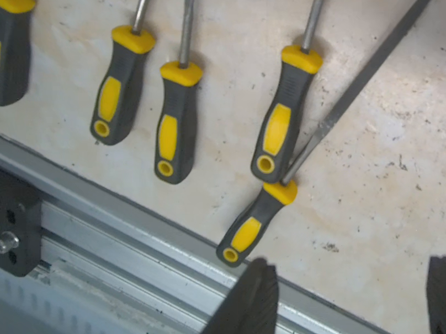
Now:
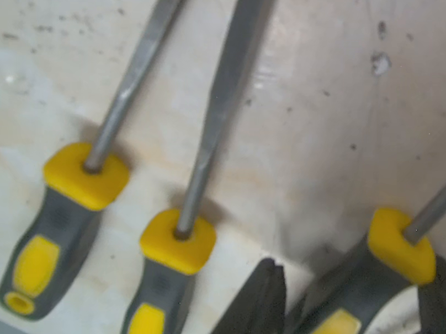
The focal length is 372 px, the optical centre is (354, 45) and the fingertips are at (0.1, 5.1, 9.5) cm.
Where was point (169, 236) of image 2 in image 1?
[176, 67]
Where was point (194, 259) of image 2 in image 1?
[190, 77]
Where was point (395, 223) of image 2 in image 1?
[294, 43]
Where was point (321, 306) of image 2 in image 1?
[268, 111]
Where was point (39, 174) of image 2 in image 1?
[110, 54]
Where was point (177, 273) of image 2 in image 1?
[182, 86]
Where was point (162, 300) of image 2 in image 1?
[175, 110]
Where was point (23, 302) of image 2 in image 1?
[104, 127]
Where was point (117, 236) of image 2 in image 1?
[152, 91]
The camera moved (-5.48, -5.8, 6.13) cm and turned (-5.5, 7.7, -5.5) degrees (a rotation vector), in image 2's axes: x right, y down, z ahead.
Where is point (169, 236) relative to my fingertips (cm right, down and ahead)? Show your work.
Same point in image 1: (176, 67)
Lens distortion: small
Corrected for the turn = (176, 67) rotated by (5.5, -7.7, 5.5) degrees = (110, 11)
Shift in y = 11 - 236 = -225 px
Pixels from centre = 11 - 45 = -34 px
Depth = (focal length * move down - pixels from centre * move ahead) / shift = (372 * (-5.8) - (-34) * 6.13) / (-225) = (-2157.6 - (-208.42)) / (-225) = -1949.18 / (-225) = 8.7 cm
Right of the camera ≈ -4.3 cm
Down from the camera ≈ 4.1 cm
From the fingertips = (right, down, depth) - fingertips = (-4.3, 4.1, 8.7) - (0.1, 5.1, 9.5) = (-4.4, -1.0, -0.8) cm
If I closed now, would that point be between the fingertips? maybe
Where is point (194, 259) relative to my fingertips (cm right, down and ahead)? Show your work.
Same point in image 1: (190, 77)
Lens distortion: small
Corrected for the turn = (190, 77) rotated by (5.5, -7.7, 5.5) degrees = (126, 23)
Shift in y = 23 - 259 = -236 px
Pixels from centre = 23 - 45 = -22 px
Depth = (focal length * move down - pixels from centre * move ahead) / shift = (372 * (-5.8) - (-22) * 6.13) / (-236) = (-2157.6 - (-134.86)) / (-236) = -2022.74 / (-236) = 8.6 cm
Right of the camera ≈ -3.7 cm
Down from the camera ≈ 4.6 cm
From the fingertips = (right, down, depth) - fingertips = (-3.7, 4.6, 8.6) - (0.1, 5.1, 9.5) = (-3.8, -0.5, -0.9) cm
If I closed now, would that point be between the fingertips? maybe
